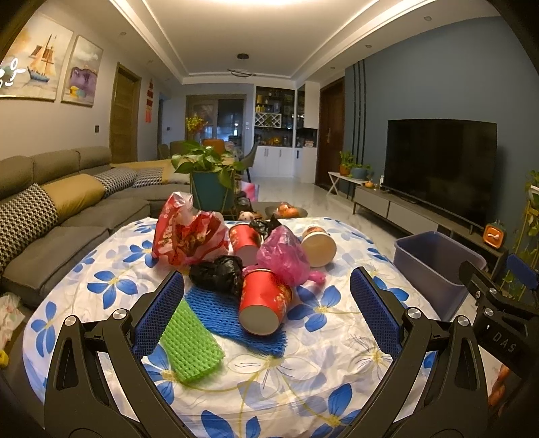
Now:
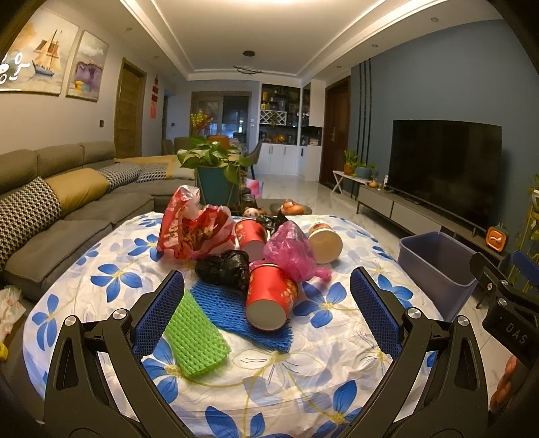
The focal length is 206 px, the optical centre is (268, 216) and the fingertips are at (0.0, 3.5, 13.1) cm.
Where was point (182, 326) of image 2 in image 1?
[176, 332]
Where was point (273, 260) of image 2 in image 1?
[266, 265]
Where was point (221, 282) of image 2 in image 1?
[215, 288]
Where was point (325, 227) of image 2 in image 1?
[319, 231]
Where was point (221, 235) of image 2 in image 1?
[213, 241]
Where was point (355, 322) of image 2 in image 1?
[350, 325]
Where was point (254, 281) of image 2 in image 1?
[247, 286]
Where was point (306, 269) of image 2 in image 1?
[299, 273]
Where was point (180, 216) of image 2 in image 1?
[174, 222]
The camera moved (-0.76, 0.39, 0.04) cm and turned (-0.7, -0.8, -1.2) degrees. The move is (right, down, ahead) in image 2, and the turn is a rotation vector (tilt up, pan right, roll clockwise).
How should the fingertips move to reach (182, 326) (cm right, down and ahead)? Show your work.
Match in image 1: (176, 332)
Lens distortion: too large to triangulate
Depth ~ 20.0 cm
Right of the camera ~ -10.0 cm
Down from the camera ~ 13.0 cm
From the fingertips = (right, down, depth) - fingertips = (-10.0, 13.0, 20.0) - (0.0, 3.5, 13.1) = (-10.0, 9.5, 6.9) cm
Between the fingers? no
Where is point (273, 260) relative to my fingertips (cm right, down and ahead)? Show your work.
Match in image 1: (266, 265)
Lens distortion: small
Without the rotation = (266, 265) rotated by (0.7, 0.8, 1.2) degrees = (268, 262)
Disparity in x = 268 - 273 = -5 px, too small to triangulate
Depth ~ 30.1 cm
Right of the camera ~ 0.8 cm
Down from the camera ~ 6.6 cm
From the fingertips = (right, down, depth) - fingertips = (0.8, 6.6, 30.1) - (0.0, 3.5, 13.1) = (0.8, 3.1, 17.0) cm
Between the fingers? no
